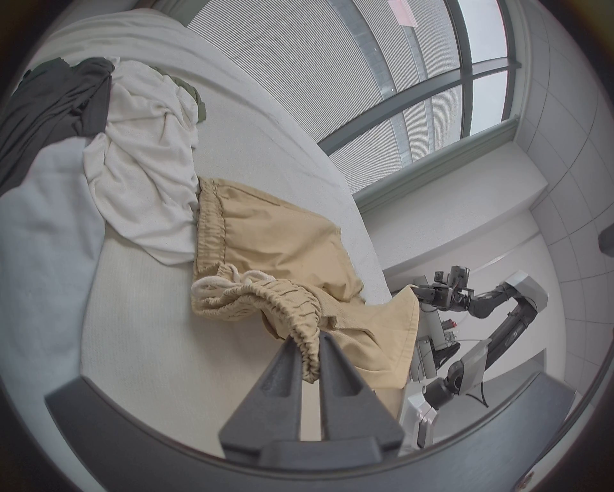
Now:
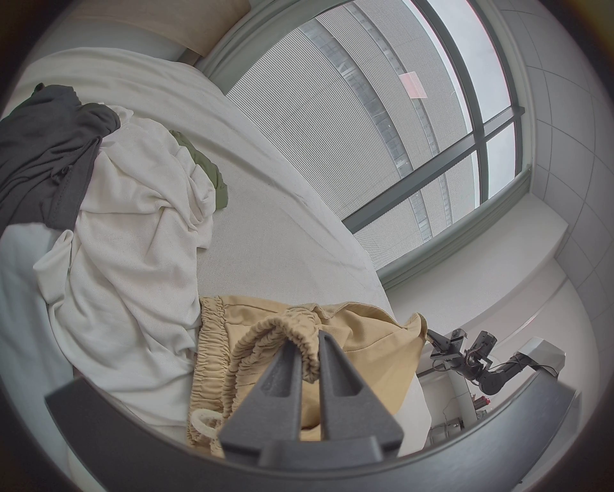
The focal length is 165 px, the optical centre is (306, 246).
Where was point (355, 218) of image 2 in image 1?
[332, 139]
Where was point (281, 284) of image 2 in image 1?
[257, 179]
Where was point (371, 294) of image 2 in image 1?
[344, 208]
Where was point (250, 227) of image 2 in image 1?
[227, 136]
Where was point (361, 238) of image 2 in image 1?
[336, 159]
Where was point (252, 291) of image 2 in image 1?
[234, 180]
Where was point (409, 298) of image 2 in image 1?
[383, 221]
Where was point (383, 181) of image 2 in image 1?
[360, 103]
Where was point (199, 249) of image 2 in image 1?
[190, 149]
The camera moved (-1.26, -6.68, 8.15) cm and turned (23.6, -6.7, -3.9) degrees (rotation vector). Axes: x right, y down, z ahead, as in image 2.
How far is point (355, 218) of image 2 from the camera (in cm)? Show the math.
Match in image 1: (332, 139)
Lens distortion: too large to triangulate
Depth by eye ≈ 140.9 cm
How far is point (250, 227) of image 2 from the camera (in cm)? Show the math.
Match in image 1: (227, 136)
Lens distortion: too large to triangulate
Depth by eye ≈ 28.9 cm
